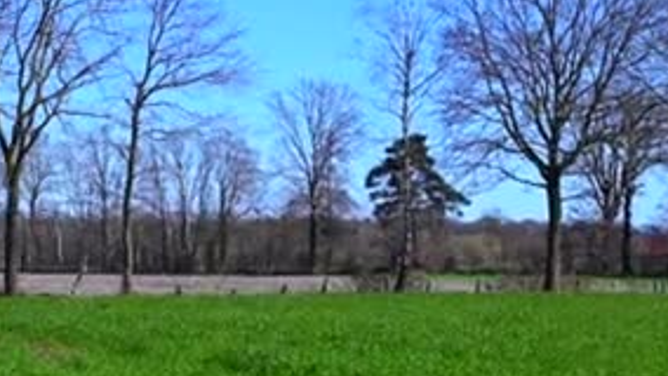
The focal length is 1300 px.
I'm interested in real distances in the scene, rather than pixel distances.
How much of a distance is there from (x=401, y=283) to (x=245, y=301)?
2239 cm

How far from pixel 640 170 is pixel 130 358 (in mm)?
57717

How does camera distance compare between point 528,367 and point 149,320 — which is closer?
point 528,367

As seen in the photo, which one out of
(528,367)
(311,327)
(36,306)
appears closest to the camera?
(528,367)

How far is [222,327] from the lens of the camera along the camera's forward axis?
3127cm

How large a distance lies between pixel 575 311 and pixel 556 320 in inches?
233

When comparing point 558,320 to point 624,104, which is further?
point 624,104

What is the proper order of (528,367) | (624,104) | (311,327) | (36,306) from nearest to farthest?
(528,367) < (311,327) < (36,306) < (624,104)

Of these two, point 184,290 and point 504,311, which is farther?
point 184,290

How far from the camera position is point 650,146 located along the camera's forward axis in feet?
226

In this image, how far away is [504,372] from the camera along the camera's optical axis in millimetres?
21017

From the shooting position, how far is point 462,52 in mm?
66090

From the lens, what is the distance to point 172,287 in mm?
72294

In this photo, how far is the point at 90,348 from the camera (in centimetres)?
2646

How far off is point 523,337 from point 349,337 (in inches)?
158

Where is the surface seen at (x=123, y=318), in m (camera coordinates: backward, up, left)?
(-34.79, -3.51, 5.66)

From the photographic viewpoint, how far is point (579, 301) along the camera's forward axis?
49648mm

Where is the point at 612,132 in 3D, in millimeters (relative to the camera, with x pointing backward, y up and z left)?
(-65972, 2779, -14060)

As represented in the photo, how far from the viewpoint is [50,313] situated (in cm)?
3691

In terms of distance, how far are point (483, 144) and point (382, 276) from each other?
11.2 meters

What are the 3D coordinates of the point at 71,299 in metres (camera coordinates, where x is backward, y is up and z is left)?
(-47.84, -4.13, 9.70)

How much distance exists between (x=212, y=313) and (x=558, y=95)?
3285 centimetres

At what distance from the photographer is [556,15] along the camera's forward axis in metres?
66.9
